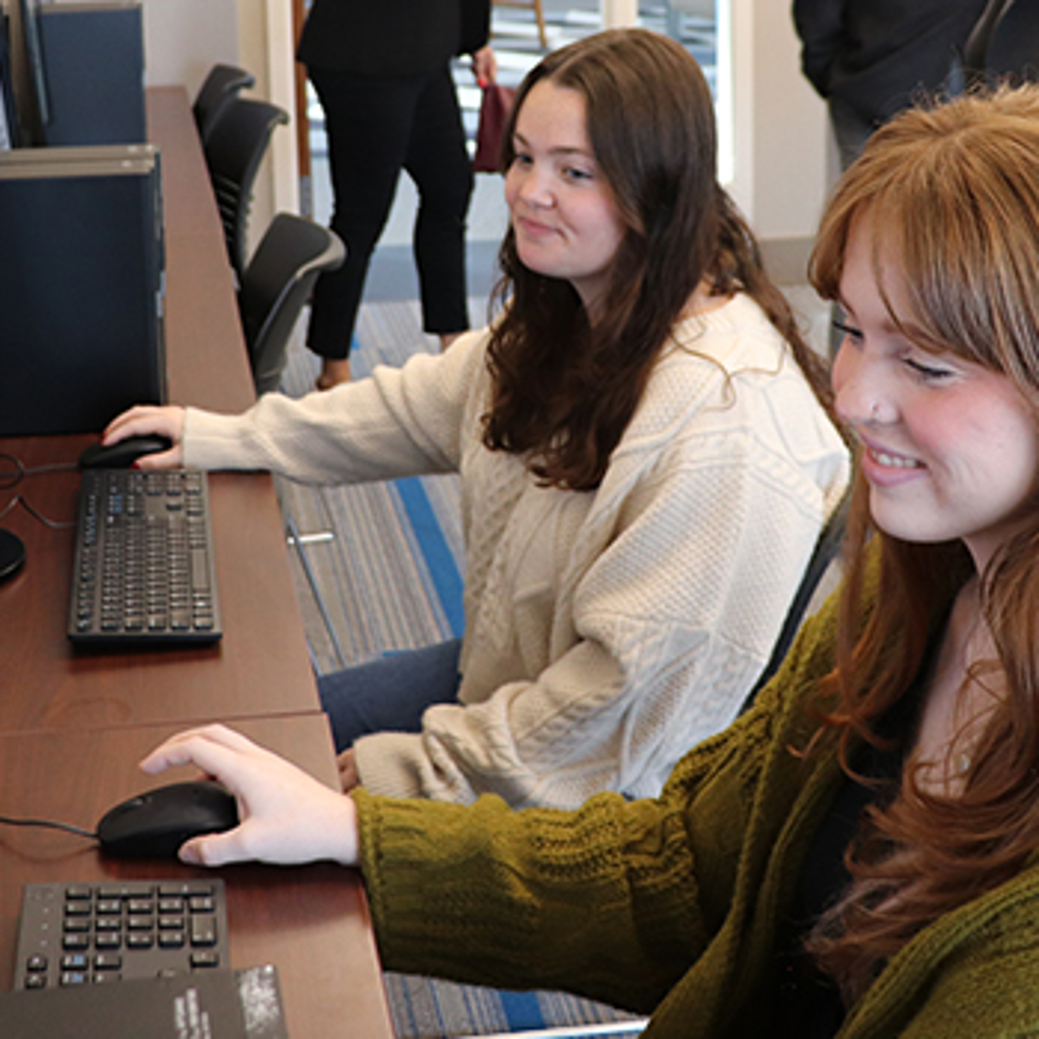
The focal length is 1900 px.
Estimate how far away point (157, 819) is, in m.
1.26
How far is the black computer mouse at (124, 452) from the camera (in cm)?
208.6
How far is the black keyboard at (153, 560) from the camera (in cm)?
176.3
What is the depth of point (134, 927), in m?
1.16
